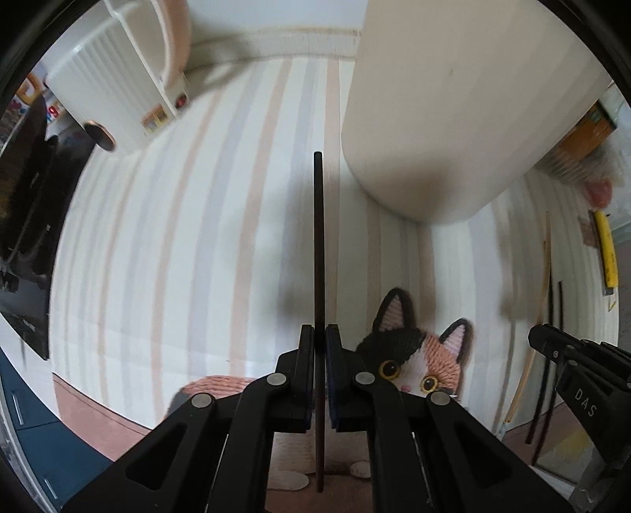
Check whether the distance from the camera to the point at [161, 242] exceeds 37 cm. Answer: No.
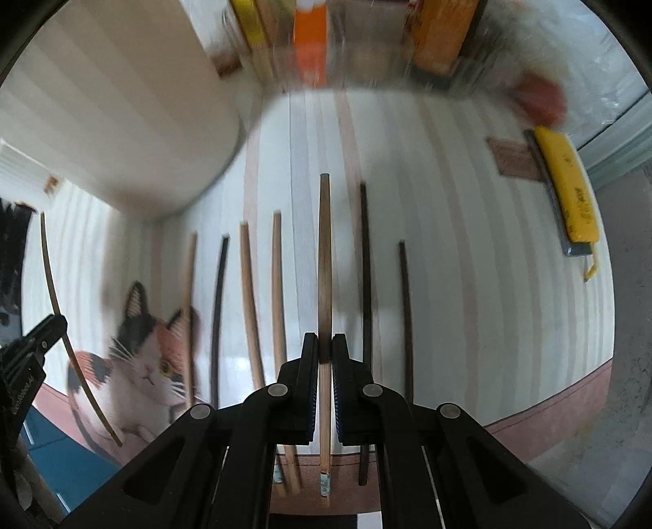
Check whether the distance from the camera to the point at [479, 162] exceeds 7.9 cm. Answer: Yes.
